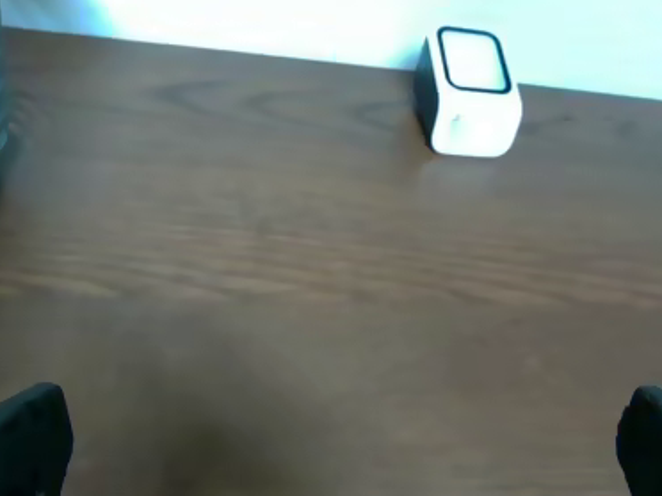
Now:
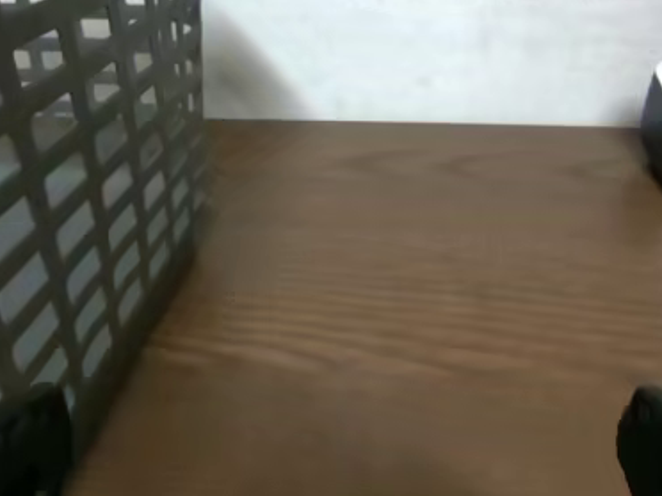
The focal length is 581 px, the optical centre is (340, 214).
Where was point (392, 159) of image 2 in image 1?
[198, 89]
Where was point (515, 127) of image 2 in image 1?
[314, 62]
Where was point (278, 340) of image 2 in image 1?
[84, 271]
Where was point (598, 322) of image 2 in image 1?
[349, 252]
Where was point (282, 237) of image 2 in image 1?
[88, 169]
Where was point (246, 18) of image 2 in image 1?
out of view
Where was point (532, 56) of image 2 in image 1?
[332, 0]
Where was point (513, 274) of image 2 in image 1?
[291, 210]
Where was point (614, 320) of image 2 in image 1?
[362, 251]
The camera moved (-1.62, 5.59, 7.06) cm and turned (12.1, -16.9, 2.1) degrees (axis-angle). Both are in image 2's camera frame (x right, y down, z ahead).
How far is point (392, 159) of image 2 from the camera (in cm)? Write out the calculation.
Match in image 1: (198, 89)
Lens distortion: small
With the camera's turn undone = (198, 89) rotated by (-12.1, 16.9, -2.1) degrees = (372, 218)
Parallax in y = 218 - 159 = 59 px
Pixels from centre = 218 - 214 = 4 px
Depth = (focal length · move down - pixels from centre · move ahead) / parallax = (581 · 5.59 - 4 · 7.06) / 59 = (3247.79 - 28.24) / 59 = 3219.55 / 59 = 54.6 cm
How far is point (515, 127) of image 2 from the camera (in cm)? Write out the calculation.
Match in image 1: (314, 62)
Lens distortion: small
With the camera's turn undone = (314, 62) rotated by (-12.1, 16.9, -2.1) degrees = (484, 184)
Parallax in y = 184 - 127 = 57 px
Pixels from centre = 184 - 214 = -30 px
Depth = (focal length · move down - pixels from centre · move ahead) / parallax = (581 · 5.59 - (-30) · 7.06) / 57 = (3247.79 - (-211.8)) / 57 = 3459.59 / 57 = 60.7 cm
